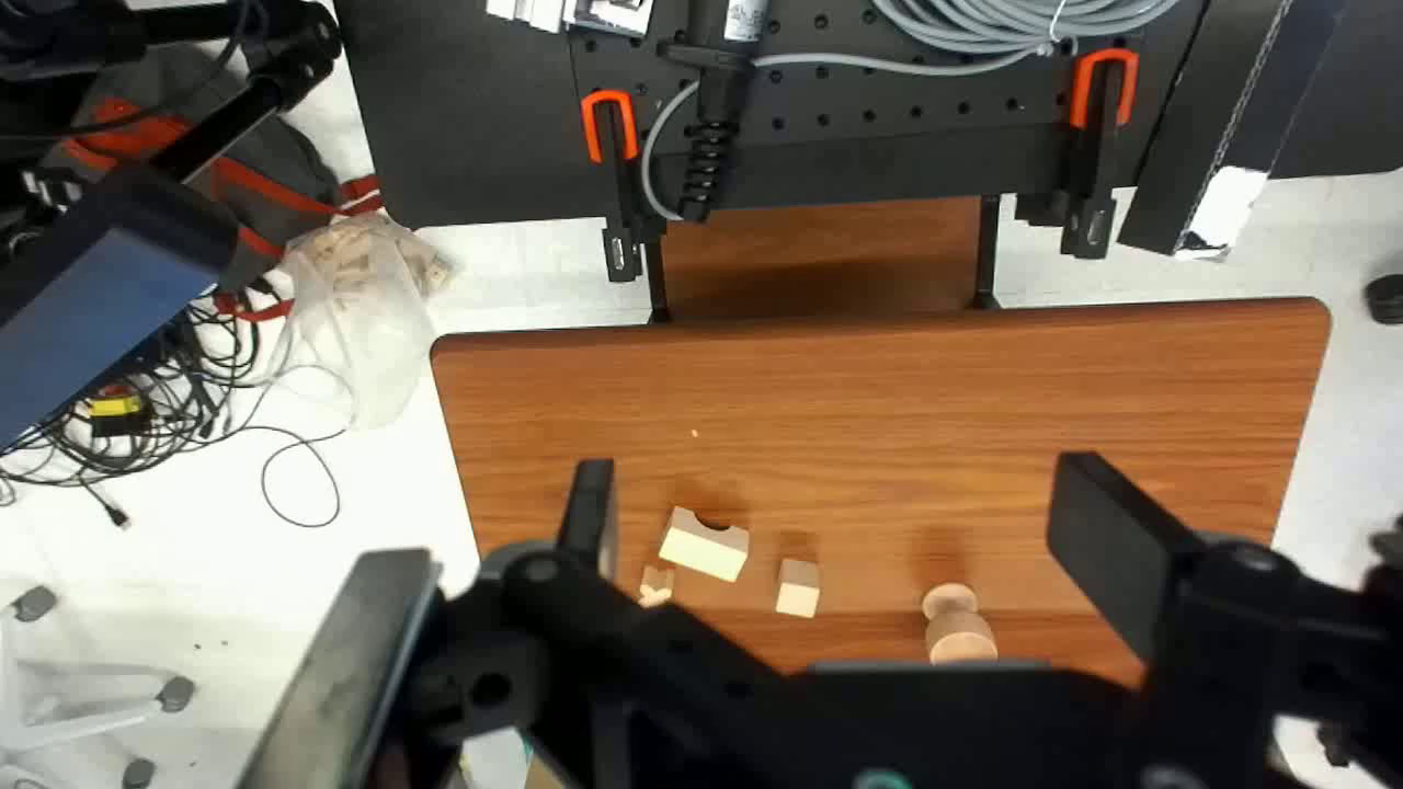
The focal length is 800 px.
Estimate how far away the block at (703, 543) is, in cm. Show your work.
Physical size: about 6.2 cm
Opposite edges: (666, 531), (745, 558)
Size in pixels = sqrt((745 - 666)^2 + (558 - 531)^2) = 83 px
Depth = focal length * physical size / size in pixels = 800 * 6.2 / 83 = 59.8 cm
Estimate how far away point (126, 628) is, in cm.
189.5
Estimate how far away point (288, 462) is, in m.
1.621
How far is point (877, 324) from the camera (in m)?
0.545
